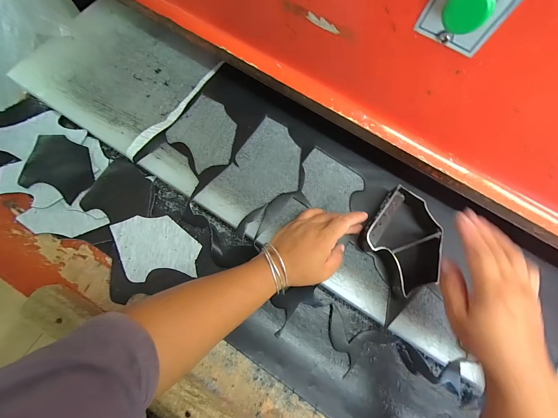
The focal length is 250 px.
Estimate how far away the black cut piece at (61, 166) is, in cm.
41.2
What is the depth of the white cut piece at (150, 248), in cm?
38.8
